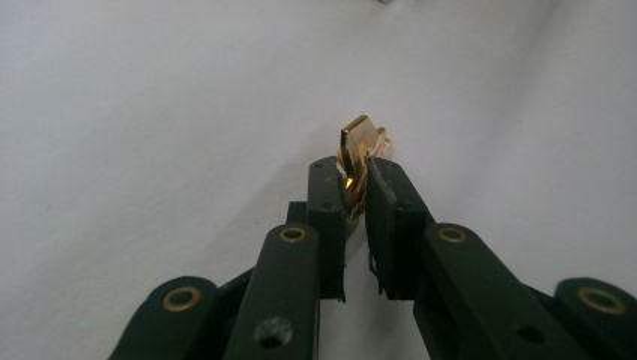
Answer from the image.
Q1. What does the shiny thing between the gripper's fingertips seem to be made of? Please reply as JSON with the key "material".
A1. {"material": "metal"}

Q2. Depth-wise, the surface at (437, 48) or the gold clip near (361, 140): which comes first?
A2. The gold clip near (361, 140)

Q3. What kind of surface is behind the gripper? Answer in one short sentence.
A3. It is a plain, pale grey or white surface.

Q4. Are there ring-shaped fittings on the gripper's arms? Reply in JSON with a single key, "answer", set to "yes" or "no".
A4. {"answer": "yes"}

Q5. Depth estimate for the surface at (263, 290), please. Roughly is fine.
A5. 56mm

